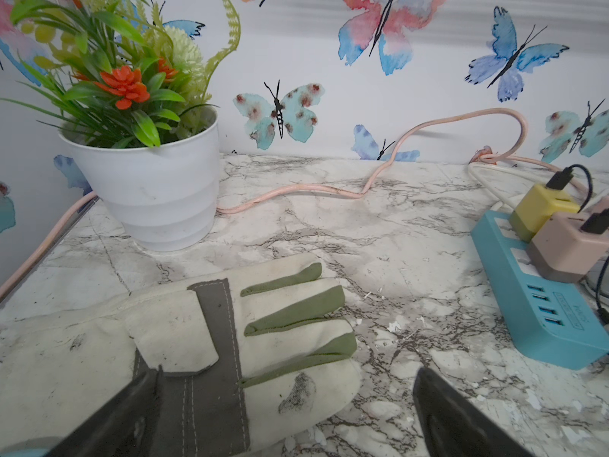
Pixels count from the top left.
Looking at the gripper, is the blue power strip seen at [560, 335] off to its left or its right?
Right, as far as I can tell.
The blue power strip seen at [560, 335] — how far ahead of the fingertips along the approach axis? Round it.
3in ahead.
